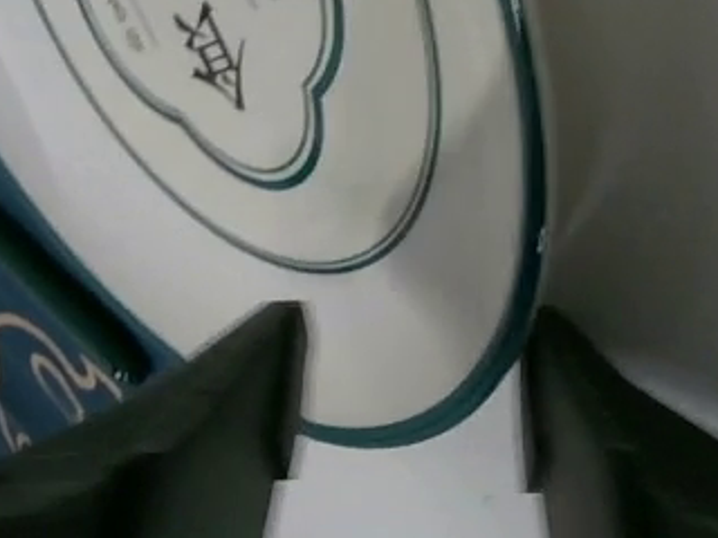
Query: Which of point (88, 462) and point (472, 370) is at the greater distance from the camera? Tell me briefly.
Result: Looking at point (88, 462) and point (472, 370), the one further back is point (472, 370).
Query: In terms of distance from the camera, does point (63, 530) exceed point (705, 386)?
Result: nope
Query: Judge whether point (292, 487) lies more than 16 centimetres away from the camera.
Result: yep
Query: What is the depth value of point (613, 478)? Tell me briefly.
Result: The distance between the lens and point (613, 478) is 7.9 centimetres.
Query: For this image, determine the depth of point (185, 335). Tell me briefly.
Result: The camera is separated from point (185, 335) by 25.1 centimetres.
